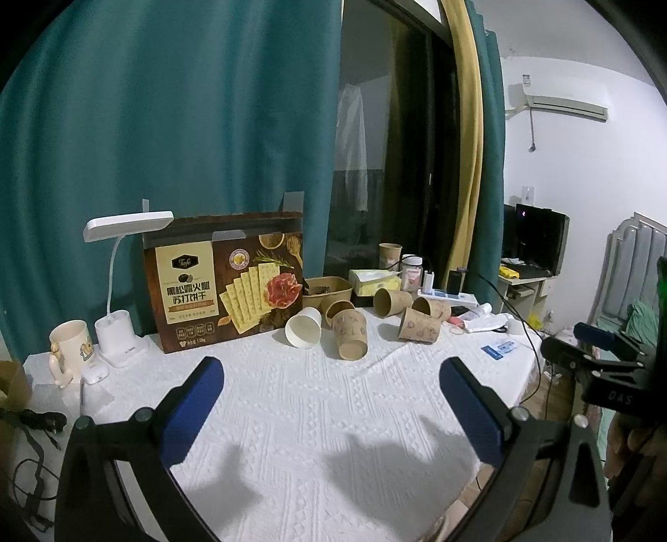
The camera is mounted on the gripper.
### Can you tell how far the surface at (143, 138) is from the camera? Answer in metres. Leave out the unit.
0.358

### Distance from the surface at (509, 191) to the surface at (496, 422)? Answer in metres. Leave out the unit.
2.395

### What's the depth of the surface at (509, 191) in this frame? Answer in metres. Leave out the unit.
1.723

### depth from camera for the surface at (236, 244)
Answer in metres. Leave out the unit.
0.468

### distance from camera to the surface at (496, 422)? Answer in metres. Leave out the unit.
0.061

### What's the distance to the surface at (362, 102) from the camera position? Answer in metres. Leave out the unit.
1.318

